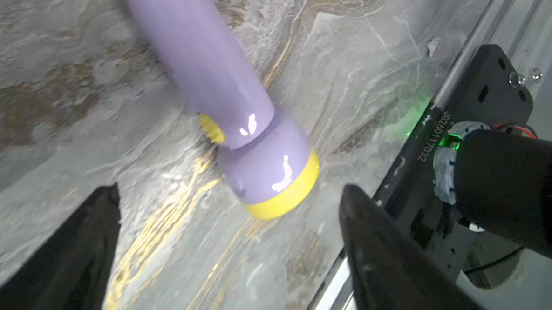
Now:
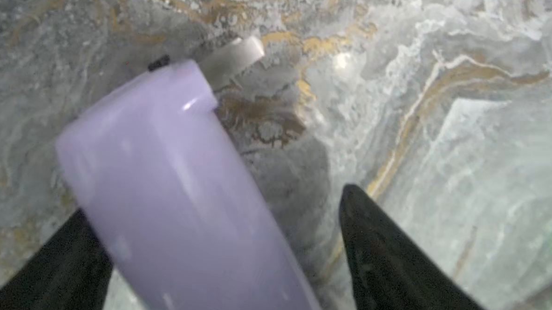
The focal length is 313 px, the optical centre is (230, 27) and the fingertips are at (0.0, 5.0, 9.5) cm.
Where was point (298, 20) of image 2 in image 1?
out of view
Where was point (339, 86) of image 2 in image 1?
out of view
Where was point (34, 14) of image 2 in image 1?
out of view
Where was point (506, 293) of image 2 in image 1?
[350, 122]
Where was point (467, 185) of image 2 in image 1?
[327, 59]
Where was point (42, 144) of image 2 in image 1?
[98, 15]
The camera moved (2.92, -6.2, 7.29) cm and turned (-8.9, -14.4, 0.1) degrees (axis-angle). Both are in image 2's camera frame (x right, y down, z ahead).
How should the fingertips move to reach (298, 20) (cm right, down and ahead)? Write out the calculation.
In image 1: out of view, so can't triangulate
Estimated depth ≈ 9.6 cm
Right of the camera = (x - centre x) * depth / focal length = (298 - 230) * 9.6 / 313 = 2.1 cm
Down from the camera = (y - centre y) * depth / focal length = (20 - 27) * 9.6 / 313 = -0.2 cm
Offset = (right, down, depth) - fingertips = (2.1, -0.2, 9.6) - (0.0, 5.0, 9.5) = (2.1, -5.2, 0.1) cm
Between the fingers? no
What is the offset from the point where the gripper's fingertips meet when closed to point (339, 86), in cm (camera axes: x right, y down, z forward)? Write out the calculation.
In image 1: out of view, so can't triangulate
Estimated depth ≈ 10.0 cm
Right of the camera = (x - centre x) * depth / focal length = (339 - 230) * 10.0 / 313 = 3.5 cm
Down from the camera = (y - centre y) * depth / focal length = (86 - 27) * 10.0 / 313 = 1.9 cm
Offset = (right, down, depth) - fingertips = (3.5, 1.9, 10.0) - (0.0, 5.0, 9.5) = (3.5, -3.1, 0.5) cm
Between the fingers? no
